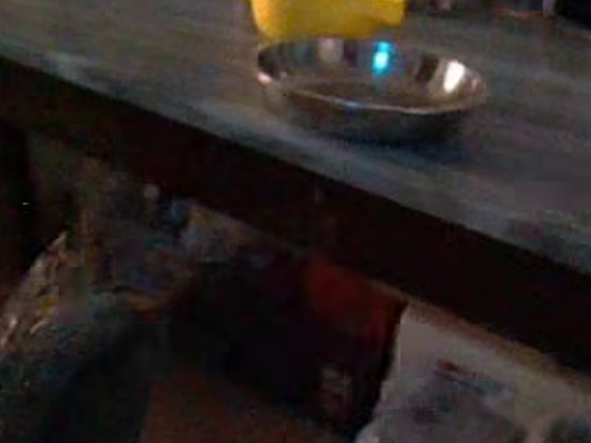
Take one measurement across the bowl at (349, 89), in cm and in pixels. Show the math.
Actual size: about 13.8 cm
Edges: (264, 86), (485, 95)
Size in the image = sqrt((485 - 264)^2 + (95 - 86)^2) = 221 px
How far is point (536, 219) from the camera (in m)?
0.376
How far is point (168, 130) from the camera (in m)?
0.492
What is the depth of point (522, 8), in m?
0.841
